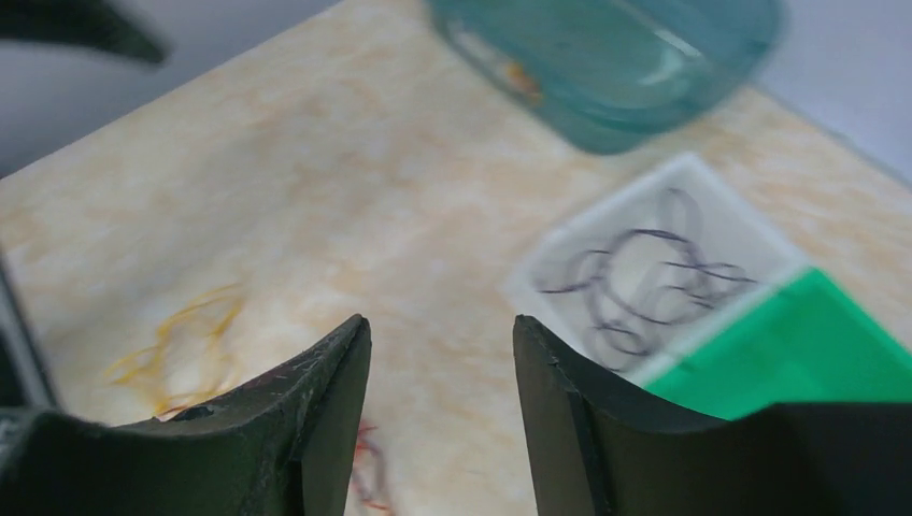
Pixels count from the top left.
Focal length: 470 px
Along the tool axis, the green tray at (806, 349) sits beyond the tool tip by 9.1 centimeters.
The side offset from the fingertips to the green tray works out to 26.8 centimeters right.
